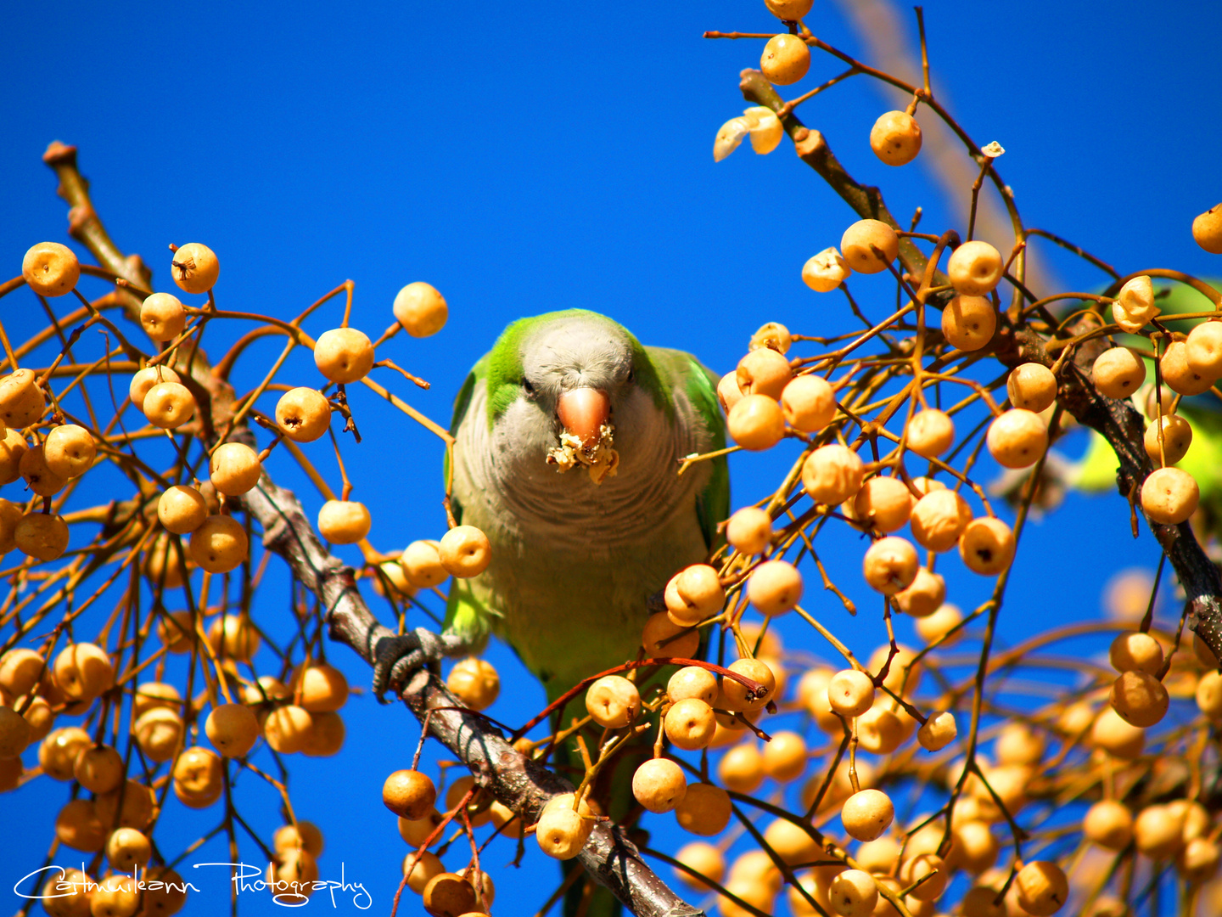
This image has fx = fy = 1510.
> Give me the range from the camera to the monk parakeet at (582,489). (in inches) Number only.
14.4
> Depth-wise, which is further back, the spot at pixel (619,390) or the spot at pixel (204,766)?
spot at pixel (619,390)
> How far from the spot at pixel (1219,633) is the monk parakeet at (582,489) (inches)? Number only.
6.2
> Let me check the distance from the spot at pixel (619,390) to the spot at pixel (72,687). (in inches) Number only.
5.4
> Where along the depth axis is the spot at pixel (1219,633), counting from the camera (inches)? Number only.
10.2
